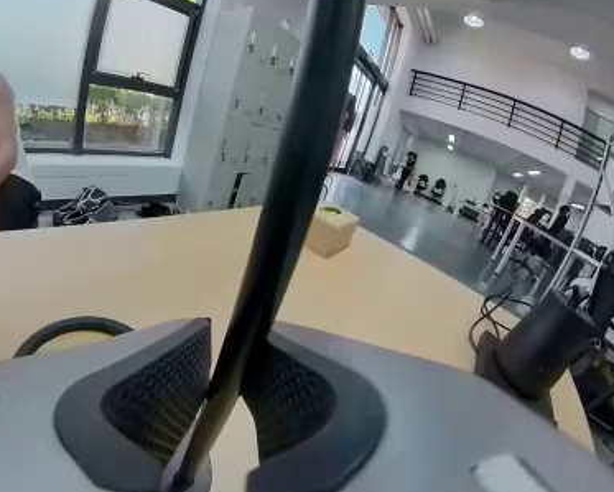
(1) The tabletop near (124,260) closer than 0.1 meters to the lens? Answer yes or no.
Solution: No
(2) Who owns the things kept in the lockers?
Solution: The photo doesn't show who owns them, so I can't tell.
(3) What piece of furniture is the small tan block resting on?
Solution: Table
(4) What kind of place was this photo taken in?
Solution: It is a large indoor room with white walls, big windows and a railed balcony.
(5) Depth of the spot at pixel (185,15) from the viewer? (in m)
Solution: Approximately 1.428 meters
